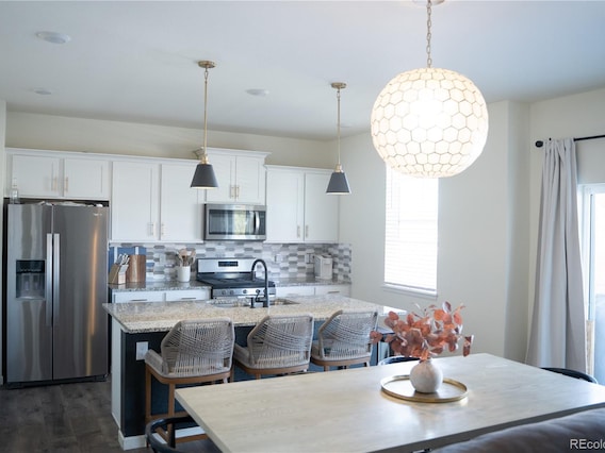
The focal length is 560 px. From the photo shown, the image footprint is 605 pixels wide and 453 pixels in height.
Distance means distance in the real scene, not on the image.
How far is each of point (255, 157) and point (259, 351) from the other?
3.39 m

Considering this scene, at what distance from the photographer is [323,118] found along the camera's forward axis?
5732 millimetres

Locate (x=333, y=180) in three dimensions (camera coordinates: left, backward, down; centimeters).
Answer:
(-26, -456, -38)

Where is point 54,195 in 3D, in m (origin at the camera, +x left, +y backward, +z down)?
(2.47, -5.53, -0.31)

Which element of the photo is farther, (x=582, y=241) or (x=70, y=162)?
(x=70, y=162)

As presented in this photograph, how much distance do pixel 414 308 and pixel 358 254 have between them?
120 centimetres

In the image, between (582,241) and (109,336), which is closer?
(582,241)

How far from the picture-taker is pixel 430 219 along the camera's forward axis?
18.4 feet

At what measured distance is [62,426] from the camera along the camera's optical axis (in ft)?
13.3

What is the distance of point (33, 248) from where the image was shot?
5.12m

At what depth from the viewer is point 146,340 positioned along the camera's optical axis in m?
3.71

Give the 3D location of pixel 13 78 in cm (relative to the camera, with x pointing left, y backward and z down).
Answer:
(224, -430, -115)

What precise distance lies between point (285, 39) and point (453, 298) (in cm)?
300

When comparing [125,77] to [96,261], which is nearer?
[125,77]

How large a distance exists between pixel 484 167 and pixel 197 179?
99.4 inches

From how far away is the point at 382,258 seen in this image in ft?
20.3

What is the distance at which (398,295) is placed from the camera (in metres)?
5.90

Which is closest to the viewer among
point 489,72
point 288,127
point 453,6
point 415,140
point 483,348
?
point 415,140

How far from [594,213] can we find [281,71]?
270cm

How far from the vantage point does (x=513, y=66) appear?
12.4 feet

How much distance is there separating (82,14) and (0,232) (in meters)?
2.94

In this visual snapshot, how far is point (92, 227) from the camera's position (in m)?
5.33

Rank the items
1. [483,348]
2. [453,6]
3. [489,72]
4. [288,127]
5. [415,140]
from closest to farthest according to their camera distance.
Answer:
[415,140] → [453,6] → [489,72] → [483,348] → [288,127]
